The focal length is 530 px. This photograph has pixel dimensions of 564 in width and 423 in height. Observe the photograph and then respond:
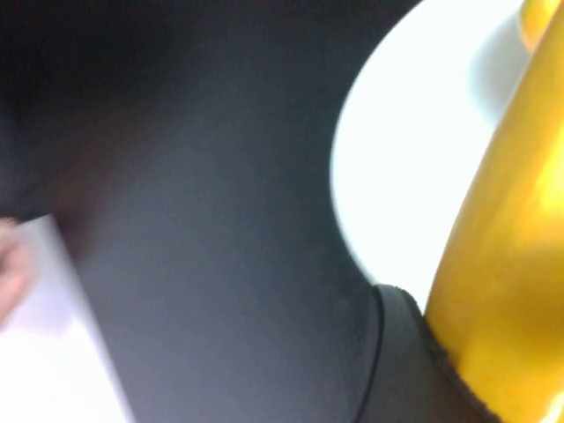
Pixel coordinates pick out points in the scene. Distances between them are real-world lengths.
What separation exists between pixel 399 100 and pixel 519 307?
0.178m

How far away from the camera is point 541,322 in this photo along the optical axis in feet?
0.288

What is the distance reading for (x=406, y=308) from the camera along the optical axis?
9.9cm

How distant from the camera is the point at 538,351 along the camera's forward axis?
89mm

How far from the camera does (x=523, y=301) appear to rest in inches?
3.45

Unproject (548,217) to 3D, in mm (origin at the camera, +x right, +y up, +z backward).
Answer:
(42, 0, -83)

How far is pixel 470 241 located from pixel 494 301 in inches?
0.42

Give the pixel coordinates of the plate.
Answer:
(414, 159)

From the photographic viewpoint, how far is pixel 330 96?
10.27 inches

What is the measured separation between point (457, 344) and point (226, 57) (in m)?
0.211

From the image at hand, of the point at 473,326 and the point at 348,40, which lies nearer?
the point at 473,326

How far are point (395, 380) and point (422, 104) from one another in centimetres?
19.7

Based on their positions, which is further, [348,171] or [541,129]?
[348,171]

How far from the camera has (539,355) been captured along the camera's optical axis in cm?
9.0

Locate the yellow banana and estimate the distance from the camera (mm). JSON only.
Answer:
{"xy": [507, 239], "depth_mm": 87}

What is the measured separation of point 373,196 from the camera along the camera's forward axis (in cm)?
28.0

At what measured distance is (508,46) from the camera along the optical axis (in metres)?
0.226

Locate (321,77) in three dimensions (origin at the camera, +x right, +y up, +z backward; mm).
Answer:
(21, 68, -258)

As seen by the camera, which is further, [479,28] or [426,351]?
[479,28]
